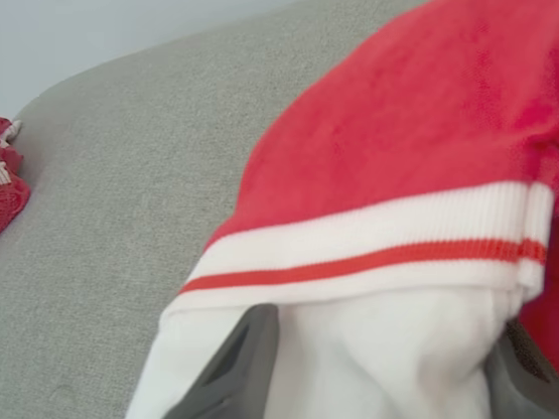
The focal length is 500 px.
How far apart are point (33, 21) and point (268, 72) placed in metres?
0.493

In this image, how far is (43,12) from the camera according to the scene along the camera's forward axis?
0.684m

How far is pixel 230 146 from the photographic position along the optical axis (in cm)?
29.1

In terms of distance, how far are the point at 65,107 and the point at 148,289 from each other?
0.307m

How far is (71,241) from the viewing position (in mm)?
353

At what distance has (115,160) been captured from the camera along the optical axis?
0.373m

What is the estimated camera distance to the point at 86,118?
0.463 metres

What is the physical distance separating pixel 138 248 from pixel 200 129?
80mm

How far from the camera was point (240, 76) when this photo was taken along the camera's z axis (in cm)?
33.6

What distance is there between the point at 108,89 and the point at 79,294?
218 millimetres

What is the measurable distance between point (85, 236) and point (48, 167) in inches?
5.36

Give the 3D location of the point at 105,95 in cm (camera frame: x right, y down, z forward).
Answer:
(-13.8, -9.0, 46.9)

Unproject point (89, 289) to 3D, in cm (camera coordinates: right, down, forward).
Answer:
(-10.6, 4.7, 30.7)

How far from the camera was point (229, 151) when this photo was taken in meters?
0.288

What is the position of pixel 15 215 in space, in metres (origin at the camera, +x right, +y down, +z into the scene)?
(-0.198, 0.008, 0.434)

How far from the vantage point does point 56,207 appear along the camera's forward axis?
398mm

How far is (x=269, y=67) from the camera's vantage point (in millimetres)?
320
